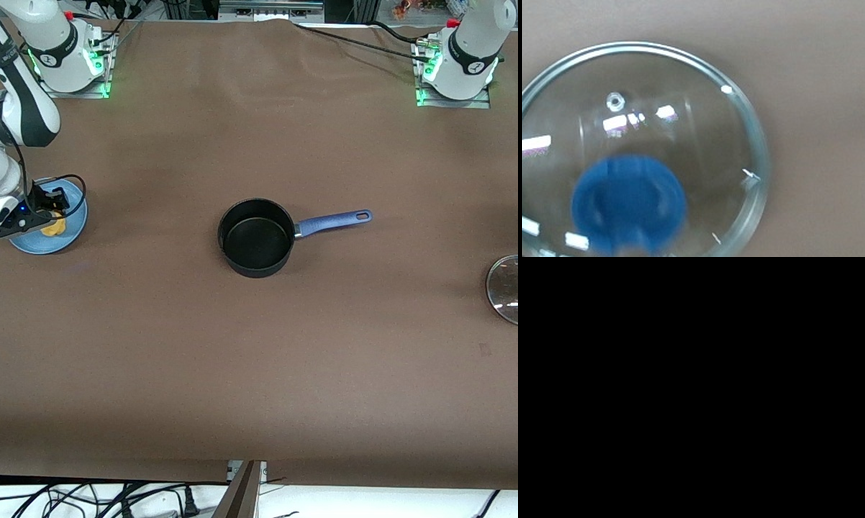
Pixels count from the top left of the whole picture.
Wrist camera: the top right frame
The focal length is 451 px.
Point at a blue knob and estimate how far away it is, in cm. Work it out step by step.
Position in the image: (627, 202)
Opposite edges: (571, 208), (685, 202)
Span in the image = sqrt((685 - 571)^2 + (208 - 202)^2) = 114 px
True span ≈ 6.0 cm
Distance from the camera = focal length * true span / span in the image = 451 * 6.0 / 114 = 23.7 cm
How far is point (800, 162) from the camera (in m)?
0.30
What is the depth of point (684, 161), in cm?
28.9
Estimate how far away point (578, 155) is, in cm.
28.3
